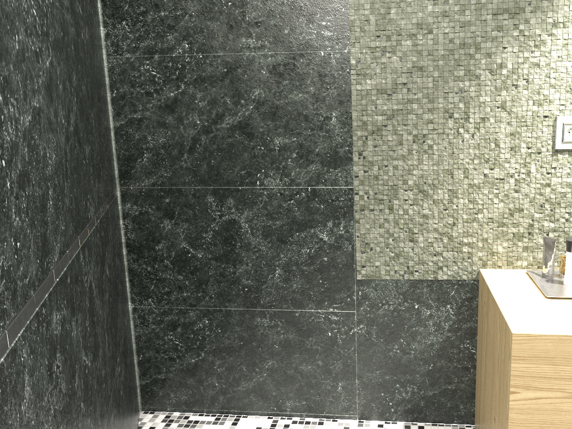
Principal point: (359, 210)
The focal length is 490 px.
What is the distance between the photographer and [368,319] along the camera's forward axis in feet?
7.03

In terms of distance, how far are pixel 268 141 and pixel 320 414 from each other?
1.26m

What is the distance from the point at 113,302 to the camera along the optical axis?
5.64ft

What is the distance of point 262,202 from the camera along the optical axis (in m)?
2.09

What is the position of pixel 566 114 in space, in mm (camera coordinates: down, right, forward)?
(-377, 812, 1914)

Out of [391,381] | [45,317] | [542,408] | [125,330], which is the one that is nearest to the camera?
[45,317]

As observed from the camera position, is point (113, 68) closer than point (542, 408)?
No

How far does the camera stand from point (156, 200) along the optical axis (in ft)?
7.00

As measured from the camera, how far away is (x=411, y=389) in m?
2.18

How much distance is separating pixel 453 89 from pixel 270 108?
746 mm

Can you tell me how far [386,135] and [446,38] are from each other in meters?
0.44

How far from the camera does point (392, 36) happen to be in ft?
6.30

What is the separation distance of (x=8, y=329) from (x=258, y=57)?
155 cm

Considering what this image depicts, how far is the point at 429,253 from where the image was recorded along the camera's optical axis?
206cm

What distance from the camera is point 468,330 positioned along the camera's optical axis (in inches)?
83.1

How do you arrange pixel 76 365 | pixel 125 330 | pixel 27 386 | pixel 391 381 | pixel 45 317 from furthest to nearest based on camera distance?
pixel 391 381, pixel 125 330, pixel 76 365, pixel 45 317, pixel 27 386

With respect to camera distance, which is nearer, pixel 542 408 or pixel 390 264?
pixel 542 408

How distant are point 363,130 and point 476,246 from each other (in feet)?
2.20

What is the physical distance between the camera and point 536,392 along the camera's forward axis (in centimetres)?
145

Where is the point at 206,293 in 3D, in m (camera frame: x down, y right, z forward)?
(0.37, -0.68, 2.19)

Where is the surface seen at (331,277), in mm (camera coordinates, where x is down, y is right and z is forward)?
(292, -121, 2125)

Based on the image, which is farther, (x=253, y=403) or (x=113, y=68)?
(x=253, y=403)

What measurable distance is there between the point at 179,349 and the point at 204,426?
362 mm
